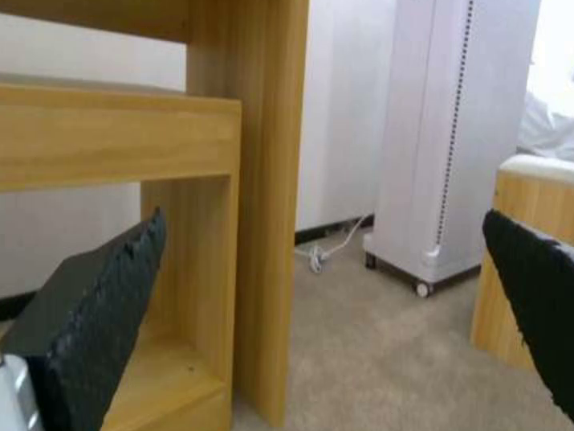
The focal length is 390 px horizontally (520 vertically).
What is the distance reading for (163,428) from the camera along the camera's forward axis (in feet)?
2.088

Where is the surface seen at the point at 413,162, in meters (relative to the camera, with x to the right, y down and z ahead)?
(0.425, -0.132, 1.307)

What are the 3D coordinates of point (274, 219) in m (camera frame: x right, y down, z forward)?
(-0.021, 0.005, 0.699)

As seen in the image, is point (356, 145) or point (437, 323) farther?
point (356, 145)

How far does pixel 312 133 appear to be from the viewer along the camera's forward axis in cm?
167.0

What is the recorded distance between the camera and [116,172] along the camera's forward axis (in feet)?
1.698

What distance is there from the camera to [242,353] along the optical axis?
0.818 metres

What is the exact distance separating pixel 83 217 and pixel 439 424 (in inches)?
38.81

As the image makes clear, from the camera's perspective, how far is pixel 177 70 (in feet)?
4.070

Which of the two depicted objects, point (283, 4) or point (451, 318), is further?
point (451, 318)

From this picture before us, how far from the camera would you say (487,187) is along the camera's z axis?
4.609 ft

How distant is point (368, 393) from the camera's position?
0.873m

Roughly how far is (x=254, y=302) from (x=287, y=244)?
0.126 meters

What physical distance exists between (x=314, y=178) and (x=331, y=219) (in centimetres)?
20.5

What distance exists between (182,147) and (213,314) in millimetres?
246

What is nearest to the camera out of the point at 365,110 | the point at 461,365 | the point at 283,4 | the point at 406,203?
the point at 283,4

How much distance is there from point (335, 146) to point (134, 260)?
1.723 metres

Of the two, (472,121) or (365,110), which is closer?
(472,121)

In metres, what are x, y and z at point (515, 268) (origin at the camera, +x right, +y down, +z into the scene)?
(0.062, 0.011, 0.104)

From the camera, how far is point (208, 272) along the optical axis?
70.9 centimetres

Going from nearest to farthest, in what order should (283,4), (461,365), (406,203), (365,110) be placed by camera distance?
(283,4)
(461,365)
(406,203)
(365,110)

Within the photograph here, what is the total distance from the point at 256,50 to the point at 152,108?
233 mm

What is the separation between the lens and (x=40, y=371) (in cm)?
6.7
